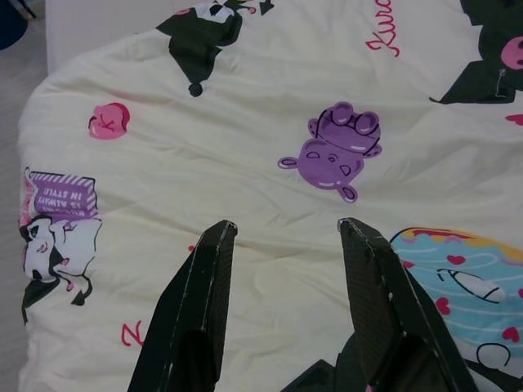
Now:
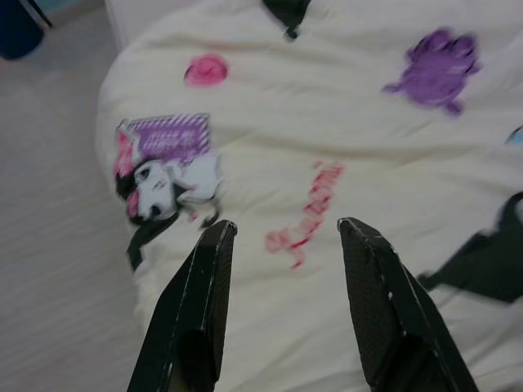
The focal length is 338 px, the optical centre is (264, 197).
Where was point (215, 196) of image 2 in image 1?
[85, 273]
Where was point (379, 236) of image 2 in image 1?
on the gripper
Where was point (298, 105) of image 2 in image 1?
[188, 174]
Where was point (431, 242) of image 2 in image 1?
[275, 360]
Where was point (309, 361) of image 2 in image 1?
out of view
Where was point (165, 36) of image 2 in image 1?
[75, 78]
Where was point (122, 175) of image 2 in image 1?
[21, 224]
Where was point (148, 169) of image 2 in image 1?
[37, 227]
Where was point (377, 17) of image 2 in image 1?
[290, 75]
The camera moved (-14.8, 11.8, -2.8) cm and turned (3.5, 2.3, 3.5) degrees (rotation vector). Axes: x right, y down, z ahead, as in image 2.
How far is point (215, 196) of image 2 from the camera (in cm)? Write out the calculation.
Same point in image 1: (85, 273)
Lens distortion: small
Corrected for the turn = (85, 273) rotated by (-3.5, -2.3, -3.5) degrees = (70, 309)
Shift in x = 70 - 215 = -145 px
Pixels from centre = 70 - 264 = -194 px
Depth = (focal length * move right - pixels from centre * move ahead) / shift = (338 * (-14.8) - (-194) * (-2.8)) / (-145) = (-5002.4 - 543.2) / (-145) = -5545.6 / (-145) = 38.2 cm
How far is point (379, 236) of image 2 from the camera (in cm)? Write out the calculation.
Same point in image 1: it moves with the camera, so can't triangulate
Depth ~ 9.1 cm
